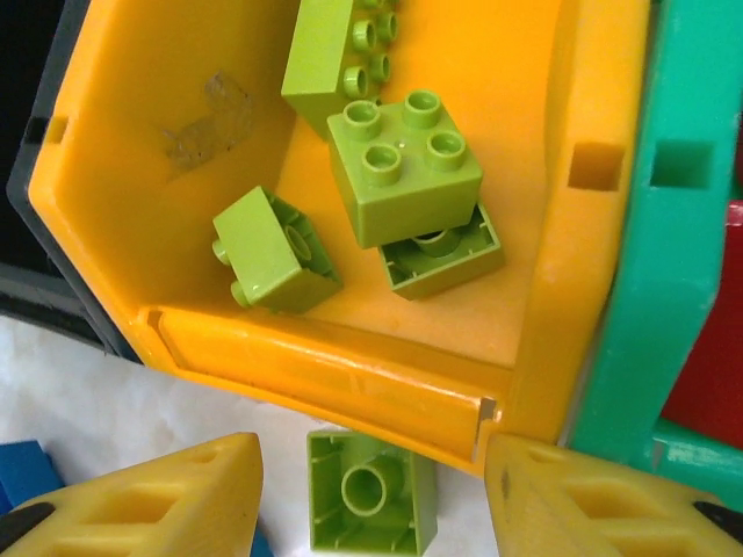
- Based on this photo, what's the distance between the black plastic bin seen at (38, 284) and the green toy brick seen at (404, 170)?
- 5 in
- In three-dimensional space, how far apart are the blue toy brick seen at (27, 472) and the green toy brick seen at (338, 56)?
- 8 in
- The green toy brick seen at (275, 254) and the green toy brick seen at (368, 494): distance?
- 3 in
